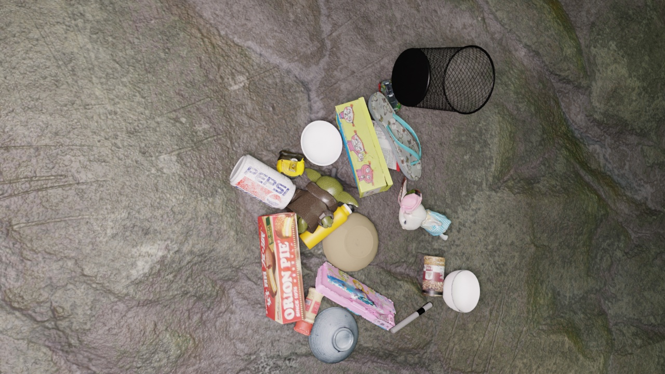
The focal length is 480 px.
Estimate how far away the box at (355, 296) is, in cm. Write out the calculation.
Edge pixels: (317, 273), (394, 320)
Actual size ~ 22.1 cm
Size in the image = sqrt((394 - 317)**2 + (320 - 273)**2) = 90 px
Distance from the camera = focal length * actual size / size in the image = 480 * 22.1 / 90 = 117.9 cm
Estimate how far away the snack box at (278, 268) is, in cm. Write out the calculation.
Edge pixels: (276, 213), (286, 323)
Actual size ~ 24.7 cm
Size in the image = sqrt((286 - 276)**2 + (323 - 213)**2) = 110 px
Distance from the camera = focal length * actual size / size in the image = 480 * 24.7 / 110 = 107.8 cm
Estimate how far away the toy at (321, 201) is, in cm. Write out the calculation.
Edge pixels: (299, 233), (350, 194)
Actual size ~ 15.1 cm
Size in the image = sqrt((350 - 299)**2 + (233 - 194)**2) = 64 px
Distance from the camera = focal length * actual size / size in the image = 480 * 15.1 / 64 = 113.2 cm
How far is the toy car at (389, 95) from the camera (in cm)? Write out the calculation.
Edge pixels: (383, 80), (396, 111)
Actual size ~ 9.0 cm
Size in the image = sqrt((396 - 383)**2 + (111 - 80)**2) = 34 px
Distance from the camera = focal length * actual size / size in the image = 480 * 9.0 / 34 = 127.1 cm
